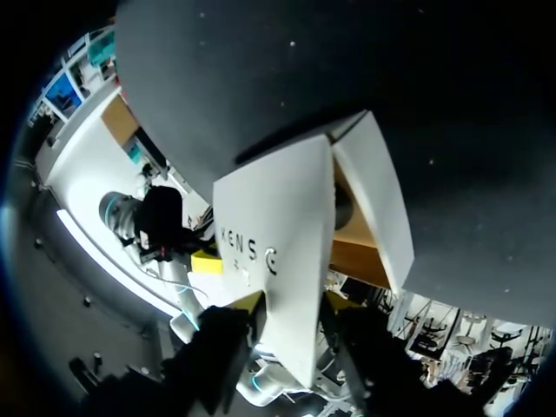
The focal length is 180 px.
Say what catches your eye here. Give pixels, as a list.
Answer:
- lid [278, 227]

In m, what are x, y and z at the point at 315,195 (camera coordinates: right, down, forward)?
(0.011, -0.013, 0.081)

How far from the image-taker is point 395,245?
0.348ft

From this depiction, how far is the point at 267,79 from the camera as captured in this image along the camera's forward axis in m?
0.09

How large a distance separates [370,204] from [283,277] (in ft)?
0.22

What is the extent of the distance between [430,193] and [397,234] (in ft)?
0.12

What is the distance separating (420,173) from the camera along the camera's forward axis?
0.08 meters

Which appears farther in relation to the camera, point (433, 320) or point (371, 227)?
point (433, 320)

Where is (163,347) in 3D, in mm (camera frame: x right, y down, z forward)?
(-2308, 2262, 2120)

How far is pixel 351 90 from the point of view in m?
0.07

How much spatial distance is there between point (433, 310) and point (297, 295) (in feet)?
9.74

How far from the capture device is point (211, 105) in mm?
148

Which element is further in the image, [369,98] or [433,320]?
[433,320]

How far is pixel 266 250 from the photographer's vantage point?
12.5 centimetres

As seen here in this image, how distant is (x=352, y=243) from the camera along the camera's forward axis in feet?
0.67

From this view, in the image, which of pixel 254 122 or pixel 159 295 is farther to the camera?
pixel 159 295

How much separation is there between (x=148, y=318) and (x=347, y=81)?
147.07 inches

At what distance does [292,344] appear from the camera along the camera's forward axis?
0.11m
